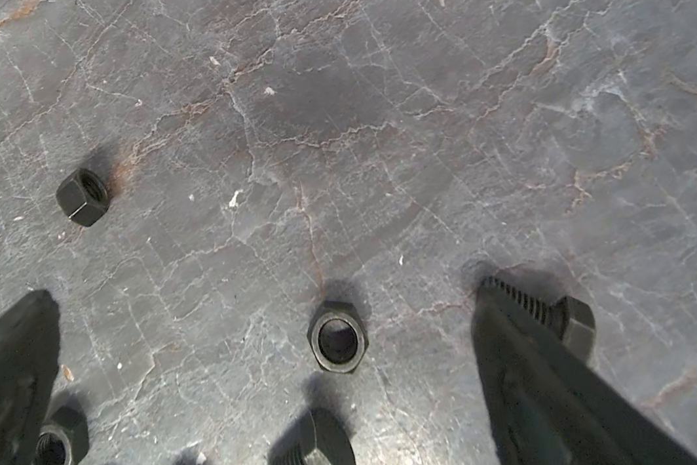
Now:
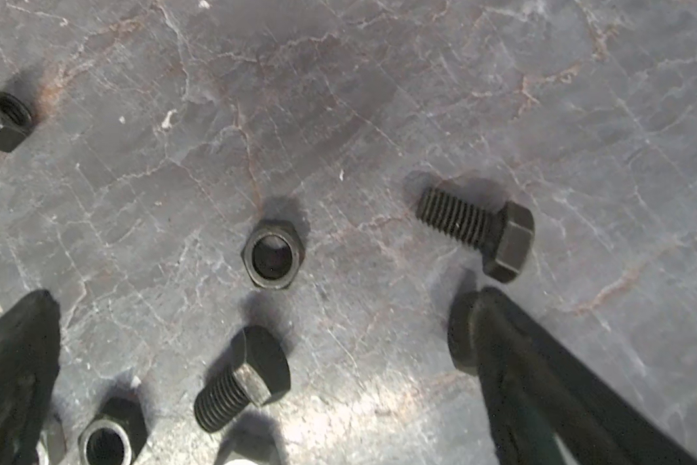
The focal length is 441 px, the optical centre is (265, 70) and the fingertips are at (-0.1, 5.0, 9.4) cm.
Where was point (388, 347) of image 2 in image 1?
[450, 436]
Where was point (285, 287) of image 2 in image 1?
[351, 371]
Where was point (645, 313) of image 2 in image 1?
out of view
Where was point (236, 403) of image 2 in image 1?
out of view
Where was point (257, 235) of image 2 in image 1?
[323, 318]
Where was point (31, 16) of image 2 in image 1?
[108, 96]
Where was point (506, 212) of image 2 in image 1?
[565, 307]
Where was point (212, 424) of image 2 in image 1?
out of view
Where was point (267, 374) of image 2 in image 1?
[337, 460]
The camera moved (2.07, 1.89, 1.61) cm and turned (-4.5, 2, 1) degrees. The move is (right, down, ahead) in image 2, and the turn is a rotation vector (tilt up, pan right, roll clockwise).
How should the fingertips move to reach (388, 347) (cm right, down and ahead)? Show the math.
In image 1: (450, 436)
Lens distortion: small
Corrected for the turn = (450, 436) rotated by (4.5, -2, -1) degrees = (428, 374)
Shift in x = 428 - 388 = 40 px
Pixels from centre = 428 - 265 = 163 px
Depth = (focal length * move right - pixels from centre * move ahead) / shift = (441 * 2.07 - 163 * 1.61) / 40 = (912.87 - 262.43) / 40 = 650.44 / 40 = 16.3 cm
Right of the camera ≈ 4.6 cm
Down from the camera ≈ 9.6 cm
From the fingertips = (right, down, depth) - fingertips = (4.6, 9.6, 16.3) - (-0.1, 5.0, 9.4) = (4.7, 4.6, 6.9) cm
Between the fingers? no
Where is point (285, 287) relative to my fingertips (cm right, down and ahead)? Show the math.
In image 1: (351, 371)
Lens distortion: small
Corrected for the turn = (351, 371) rotated by (4.5, -2, -1) degrees = (336, 320)
Shift in x = 336 - 285 = 51 px
Pixels from centre = 336 - 265 = 71 px
Depth = (focal length * move right - pixels from centre * move ahead) / shift = (441 * 2.07 - 71 * 1.61) / 51 = (912.87 - 114.31) / 51 = 798.56 / 51 = 15.7 cm
Right of the camera ≈ 0.7 cm
Down from the camera ≈ 7.3 cm
From the fingertips = (right, down, depth) - fingertips = (0.7, 7.3, 15.7) - (-0.1, 5.0, 9.4) = (0.8, 2.3, 6.3) cm
Between the fingers? no
